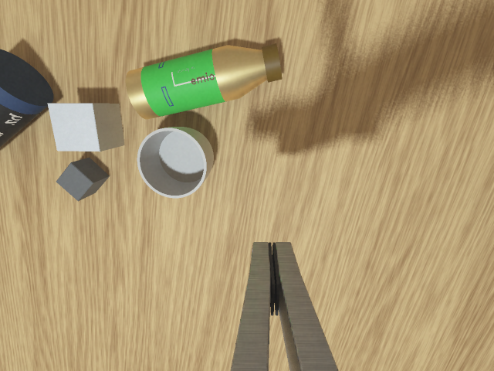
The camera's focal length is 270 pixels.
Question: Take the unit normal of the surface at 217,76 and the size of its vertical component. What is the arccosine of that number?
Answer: 7°

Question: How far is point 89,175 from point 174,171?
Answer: 3 inches

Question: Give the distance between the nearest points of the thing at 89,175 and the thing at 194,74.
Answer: 4 inches

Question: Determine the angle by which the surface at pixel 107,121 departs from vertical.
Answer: 0°

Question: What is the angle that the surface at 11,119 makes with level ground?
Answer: 68°

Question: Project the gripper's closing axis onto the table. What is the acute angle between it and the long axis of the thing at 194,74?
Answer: 11°

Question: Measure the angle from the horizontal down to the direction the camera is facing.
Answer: 73°

